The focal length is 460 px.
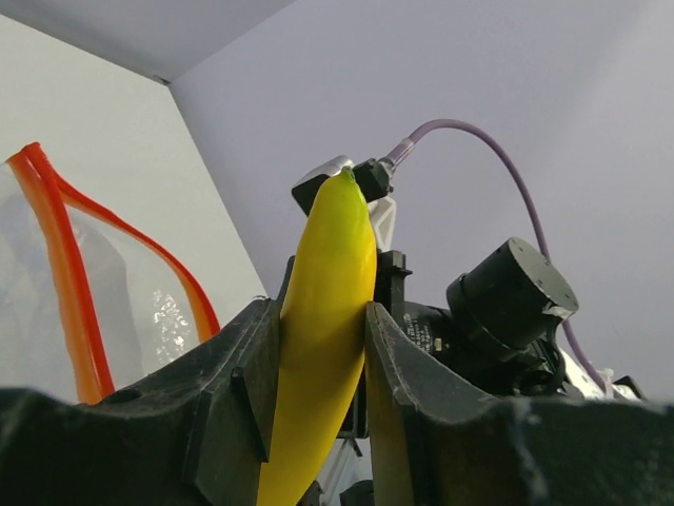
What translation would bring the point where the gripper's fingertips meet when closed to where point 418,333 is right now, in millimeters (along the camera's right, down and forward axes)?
(52, 28, 111)

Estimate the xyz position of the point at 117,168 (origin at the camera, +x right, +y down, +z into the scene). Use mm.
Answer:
(-290, -112, 600)

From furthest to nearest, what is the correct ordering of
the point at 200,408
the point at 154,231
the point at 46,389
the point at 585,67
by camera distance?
the point at 585,67 > the point at 154,231 > the point at 46,389 > the point at 200,408

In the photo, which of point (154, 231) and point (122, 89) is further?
point (122, 89)

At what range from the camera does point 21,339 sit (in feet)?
1.229

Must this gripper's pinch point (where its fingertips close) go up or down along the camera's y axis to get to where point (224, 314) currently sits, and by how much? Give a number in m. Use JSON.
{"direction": "down", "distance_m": 0.073}

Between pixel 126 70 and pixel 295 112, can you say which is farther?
pixel 295 112

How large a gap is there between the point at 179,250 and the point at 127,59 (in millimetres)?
374

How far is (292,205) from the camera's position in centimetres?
85.6

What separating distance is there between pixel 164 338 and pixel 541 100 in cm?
70.2

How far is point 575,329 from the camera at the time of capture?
2.601 ft

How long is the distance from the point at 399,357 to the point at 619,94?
855mm

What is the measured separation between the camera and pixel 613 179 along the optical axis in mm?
766

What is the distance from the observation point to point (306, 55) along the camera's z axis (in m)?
0.839

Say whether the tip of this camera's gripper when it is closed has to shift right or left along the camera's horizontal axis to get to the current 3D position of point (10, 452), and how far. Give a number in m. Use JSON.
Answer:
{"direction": "left", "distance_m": 0.018}

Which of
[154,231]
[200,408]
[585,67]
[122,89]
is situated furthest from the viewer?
[585,67]

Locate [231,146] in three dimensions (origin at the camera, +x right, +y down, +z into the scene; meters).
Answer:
(-0.202, -0.203, 0.871)

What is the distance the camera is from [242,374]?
8.6 centimetres

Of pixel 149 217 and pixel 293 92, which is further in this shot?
pixel 293 92

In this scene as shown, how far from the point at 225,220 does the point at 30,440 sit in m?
0.814

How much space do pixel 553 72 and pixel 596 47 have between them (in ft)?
0.251

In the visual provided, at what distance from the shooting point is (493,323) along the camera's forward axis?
26.4cm

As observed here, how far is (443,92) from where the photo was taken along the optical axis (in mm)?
803

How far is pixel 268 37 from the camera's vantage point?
2.788 ft

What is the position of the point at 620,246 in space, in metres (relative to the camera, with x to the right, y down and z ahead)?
(0.480, -0.012, 0.769)

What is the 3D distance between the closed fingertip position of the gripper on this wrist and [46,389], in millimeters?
341

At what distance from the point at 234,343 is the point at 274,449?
50 mm
